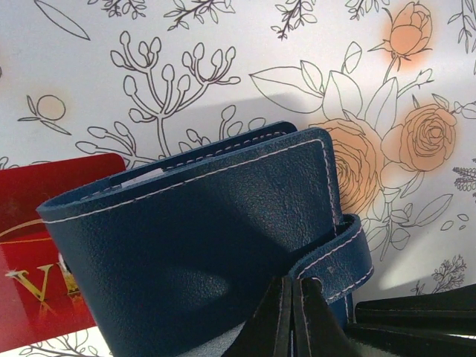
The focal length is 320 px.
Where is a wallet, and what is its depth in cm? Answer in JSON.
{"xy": [179, 234], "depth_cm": 8.6}
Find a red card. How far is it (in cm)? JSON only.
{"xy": [28, 306], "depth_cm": 9.6}
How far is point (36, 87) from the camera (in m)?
0.085
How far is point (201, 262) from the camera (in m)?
0.090
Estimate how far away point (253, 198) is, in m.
0.092
